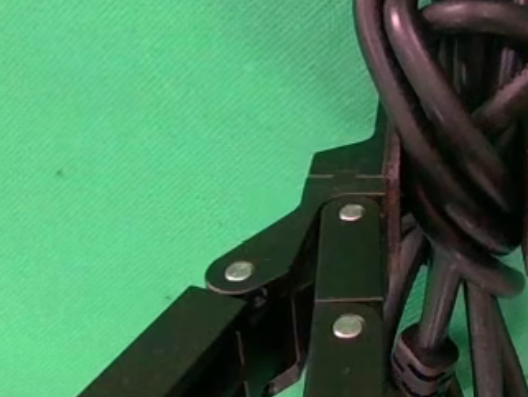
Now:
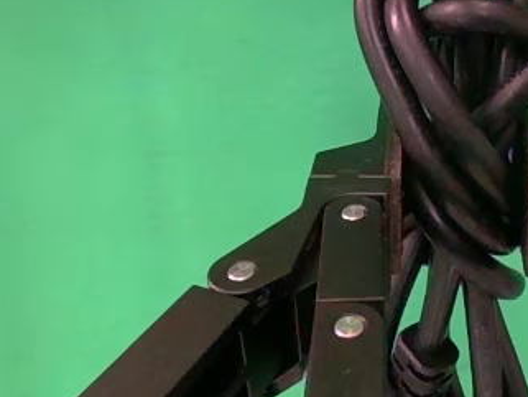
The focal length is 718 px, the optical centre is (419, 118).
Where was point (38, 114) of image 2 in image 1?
out of view
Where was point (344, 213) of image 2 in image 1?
on the gripper
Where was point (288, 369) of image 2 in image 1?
on the gripper
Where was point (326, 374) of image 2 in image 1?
on the gripper
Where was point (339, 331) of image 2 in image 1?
on the gripper
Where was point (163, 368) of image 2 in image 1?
on the gripper
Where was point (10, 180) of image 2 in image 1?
out of view
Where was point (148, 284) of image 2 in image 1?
out of view
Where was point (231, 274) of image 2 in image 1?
on the gripper
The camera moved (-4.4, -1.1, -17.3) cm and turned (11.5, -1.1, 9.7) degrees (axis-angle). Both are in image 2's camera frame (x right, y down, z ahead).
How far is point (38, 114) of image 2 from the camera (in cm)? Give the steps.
Match in image 1: out of view, so can't triangulate
Estimated depth ≈ 37.3 cm
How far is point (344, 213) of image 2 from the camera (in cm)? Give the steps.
Match in image 1: it moves with the camera, so can't triangulate
Estimated depth ≈ 12.0 cm
